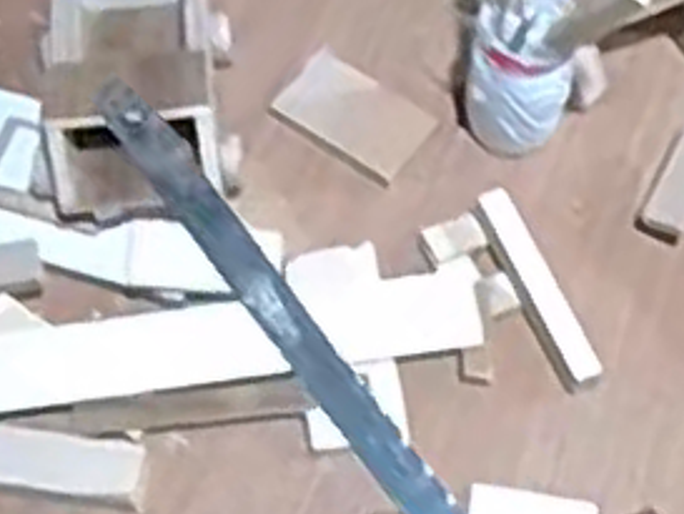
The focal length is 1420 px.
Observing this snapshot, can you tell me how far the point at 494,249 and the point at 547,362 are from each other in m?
0.076

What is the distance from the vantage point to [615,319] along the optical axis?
2.727 ft

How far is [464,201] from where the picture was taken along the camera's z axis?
0.868 meters

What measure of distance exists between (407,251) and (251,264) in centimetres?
59.1

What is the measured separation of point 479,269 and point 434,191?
0.060 m

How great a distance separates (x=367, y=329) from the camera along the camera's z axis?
80.3 cm

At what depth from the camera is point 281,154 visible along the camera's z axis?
2.931 feet

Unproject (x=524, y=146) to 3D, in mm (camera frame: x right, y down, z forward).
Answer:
(112, -67, 866)

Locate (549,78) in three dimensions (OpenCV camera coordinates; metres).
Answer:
(0.120, -0.103, 0.819)

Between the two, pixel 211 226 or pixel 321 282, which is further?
pixel 321 282

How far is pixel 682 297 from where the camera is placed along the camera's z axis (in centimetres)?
83.9

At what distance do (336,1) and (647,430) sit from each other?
1.155ft

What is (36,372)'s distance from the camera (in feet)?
2.585

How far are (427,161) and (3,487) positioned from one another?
317 millimetres

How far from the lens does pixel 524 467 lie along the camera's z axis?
2.587 feet

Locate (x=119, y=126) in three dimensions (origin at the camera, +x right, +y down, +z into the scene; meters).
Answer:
(-0.040, -0.023, 0.255)

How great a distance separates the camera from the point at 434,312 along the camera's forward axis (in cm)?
81.1

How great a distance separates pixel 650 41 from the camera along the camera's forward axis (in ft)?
3.025

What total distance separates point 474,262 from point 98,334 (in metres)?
0.223

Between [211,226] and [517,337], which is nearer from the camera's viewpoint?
[211,226]
